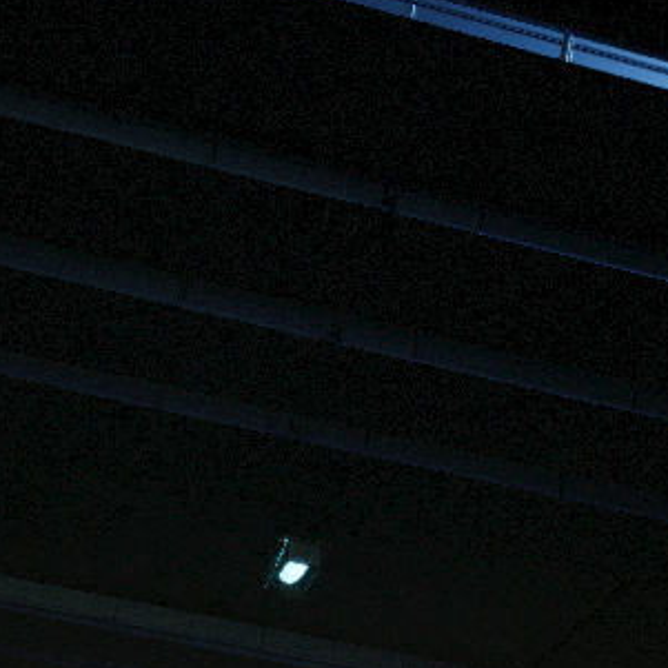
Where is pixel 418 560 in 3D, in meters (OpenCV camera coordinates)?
(0.70, 2.00, 6.32)

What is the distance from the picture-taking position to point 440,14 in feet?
11.1

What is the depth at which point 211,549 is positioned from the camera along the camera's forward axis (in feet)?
20.4

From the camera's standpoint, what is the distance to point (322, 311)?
4569 millimetres

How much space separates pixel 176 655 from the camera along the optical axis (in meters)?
6.99

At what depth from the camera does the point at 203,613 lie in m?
6.89

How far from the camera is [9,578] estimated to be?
6.63m

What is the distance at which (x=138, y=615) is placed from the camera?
6803 millimetres

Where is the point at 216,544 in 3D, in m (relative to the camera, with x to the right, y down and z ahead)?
(-1.08, 1.89, 6.17)

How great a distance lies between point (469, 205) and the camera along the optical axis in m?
4.10

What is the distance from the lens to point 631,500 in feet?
18.3

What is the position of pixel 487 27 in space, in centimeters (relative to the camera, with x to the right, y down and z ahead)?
(67, -139, 343)
